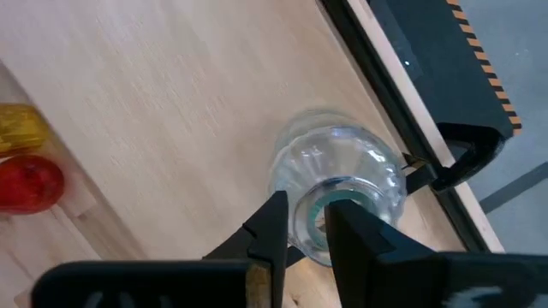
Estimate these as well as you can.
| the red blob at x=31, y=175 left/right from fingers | Left by 29 centimeters. |
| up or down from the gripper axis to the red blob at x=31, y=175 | Down. |
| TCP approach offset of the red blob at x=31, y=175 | 19 centimeters. |
